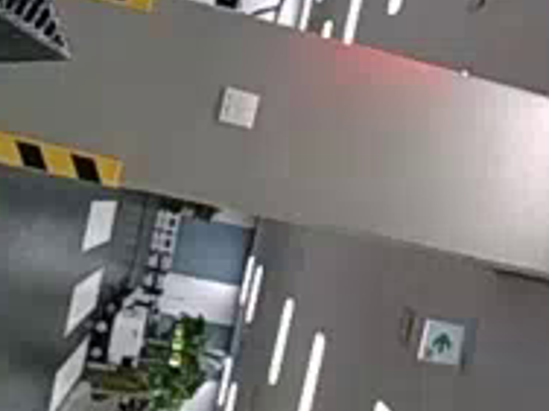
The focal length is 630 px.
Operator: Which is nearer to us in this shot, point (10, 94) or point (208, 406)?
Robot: Point (10, 94).
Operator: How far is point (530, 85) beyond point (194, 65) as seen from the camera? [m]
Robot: Approximately 1.13 metres.
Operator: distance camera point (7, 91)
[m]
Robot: Approximately 2.21 metres.
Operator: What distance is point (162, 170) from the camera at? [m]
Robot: Approximately 2.26 metres.
